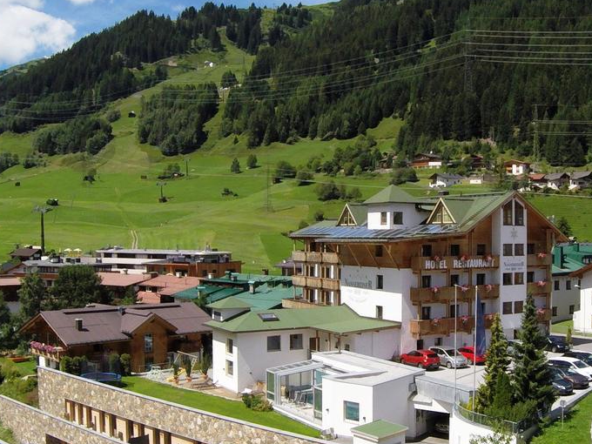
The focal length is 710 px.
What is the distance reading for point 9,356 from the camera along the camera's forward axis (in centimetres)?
7242

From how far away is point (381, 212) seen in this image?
175 feet

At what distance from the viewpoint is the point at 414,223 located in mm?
54128

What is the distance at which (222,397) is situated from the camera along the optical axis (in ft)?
151

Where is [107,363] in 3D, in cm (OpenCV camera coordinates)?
(-1474, 1109, 5673)

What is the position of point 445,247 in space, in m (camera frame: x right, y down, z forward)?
(10.93, 1.89, 51.73)

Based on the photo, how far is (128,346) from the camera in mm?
58465

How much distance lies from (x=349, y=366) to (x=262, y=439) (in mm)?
6993

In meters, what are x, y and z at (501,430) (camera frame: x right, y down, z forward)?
(8.75, 8.85, 30.15)

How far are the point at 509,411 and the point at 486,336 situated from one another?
19658mm

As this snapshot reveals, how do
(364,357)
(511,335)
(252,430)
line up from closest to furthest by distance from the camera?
(252,430)
(364,357)
(511,335)

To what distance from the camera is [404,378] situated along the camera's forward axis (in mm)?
37505

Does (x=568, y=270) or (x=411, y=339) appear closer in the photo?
(x=411, y=339)

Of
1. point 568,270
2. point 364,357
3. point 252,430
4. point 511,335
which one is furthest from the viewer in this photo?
point 568,270

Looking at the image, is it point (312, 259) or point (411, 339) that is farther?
point (312, 259)

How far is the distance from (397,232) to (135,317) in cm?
2358

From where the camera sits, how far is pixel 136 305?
68.7 metres

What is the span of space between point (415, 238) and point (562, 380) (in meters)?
14.3

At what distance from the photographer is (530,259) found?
183 feet

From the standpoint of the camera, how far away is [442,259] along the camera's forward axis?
164 feet

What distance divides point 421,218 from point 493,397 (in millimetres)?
23075

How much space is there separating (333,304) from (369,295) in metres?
5.40
